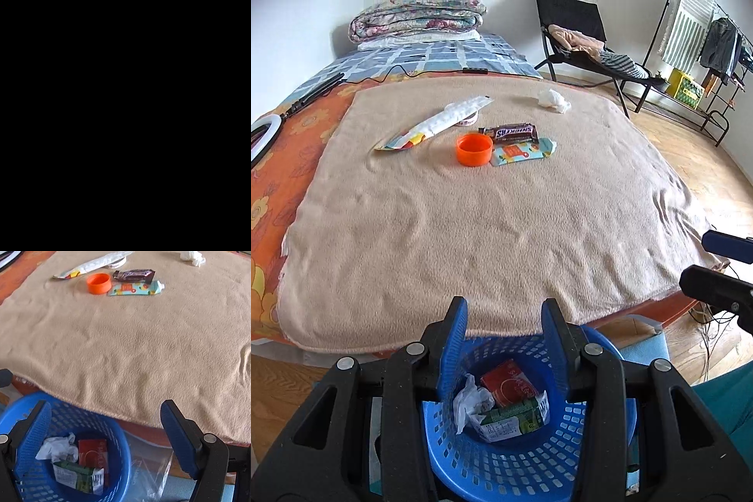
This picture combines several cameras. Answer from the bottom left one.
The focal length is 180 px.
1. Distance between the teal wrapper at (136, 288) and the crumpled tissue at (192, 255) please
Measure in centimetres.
My estimate is 18.7 cm.
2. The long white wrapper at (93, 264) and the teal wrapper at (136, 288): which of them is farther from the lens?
The long white wrapper lies farther out.
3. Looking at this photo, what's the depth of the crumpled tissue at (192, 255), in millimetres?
I'd say 342 mm.
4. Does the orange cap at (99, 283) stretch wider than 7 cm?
no
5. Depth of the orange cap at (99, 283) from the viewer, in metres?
0.337 m or so.
